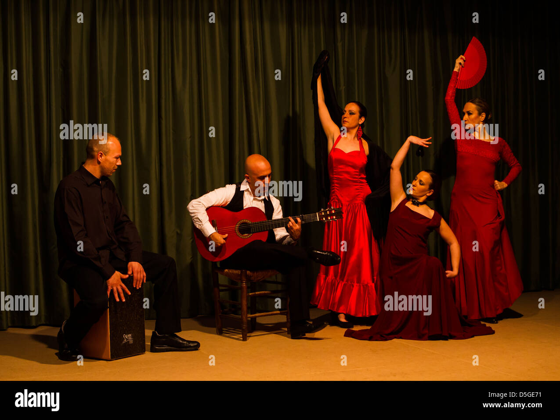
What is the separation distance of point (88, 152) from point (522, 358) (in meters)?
2.73

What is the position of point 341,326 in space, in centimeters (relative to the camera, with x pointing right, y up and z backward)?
(44, -84, -422)

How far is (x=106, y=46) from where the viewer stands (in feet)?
14.6

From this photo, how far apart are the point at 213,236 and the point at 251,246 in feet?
0.83

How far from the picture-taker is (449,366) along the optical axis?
311 cm

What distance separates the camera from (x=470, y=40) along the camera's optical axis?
5.47 metres

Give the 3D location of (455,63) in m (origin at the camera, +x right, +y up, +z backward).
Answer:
(1.51, 1.26, -5.05)

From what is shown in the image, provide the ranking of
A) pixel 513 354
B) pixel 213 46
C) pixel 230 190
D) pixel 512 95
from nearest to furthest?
pixel 513 354
pixel 230 190
pixel 213 46
pixel 512 95

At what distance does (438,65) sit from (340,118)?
1.56 meters

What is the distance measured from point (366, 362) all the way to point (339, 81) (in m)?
2.67

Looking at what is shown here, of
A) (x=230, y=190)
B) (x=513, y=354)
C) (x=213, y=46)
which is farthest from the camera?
(x=213, y=46)

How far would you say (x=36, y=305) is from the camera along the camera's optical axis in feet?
14.2

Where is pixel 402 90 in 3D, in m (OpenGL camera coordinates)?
(1.09, 1.07, -5.26)

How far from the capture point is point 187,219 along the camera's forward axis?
4.64 metres

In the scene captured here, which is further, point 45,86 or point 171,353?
point 45,86

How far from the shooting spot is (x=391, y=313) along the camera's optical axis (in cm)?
386

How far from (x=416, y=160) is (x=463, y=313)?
5.10 ft

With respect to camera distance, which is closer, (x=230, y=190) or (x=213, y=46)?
(x=230, y=190)

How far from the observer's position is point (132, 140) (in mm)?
4509

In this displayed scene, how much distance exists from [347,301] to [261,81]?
1.94 meters

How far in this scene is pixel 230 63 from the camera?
4.78m

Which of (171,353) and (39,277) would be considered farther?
(39,277)

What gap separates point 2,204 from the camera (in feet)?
13.9
